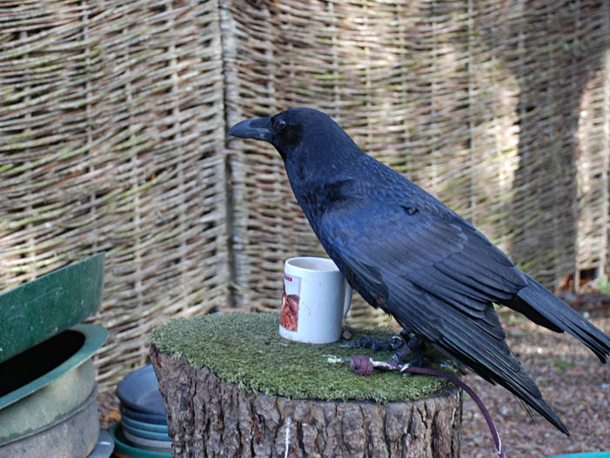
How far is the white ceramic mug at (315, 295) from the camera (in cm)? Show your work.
Edges: (315, 257), (315, 344)
Real size ≈ 29.9 cm
Size in the image = 344 − 257 = 87 px
Focal length ≈ 650 px
Distance from the camera = focal length × real size / size in the image = 650 × 29.9 / 87 = 223.4 cm
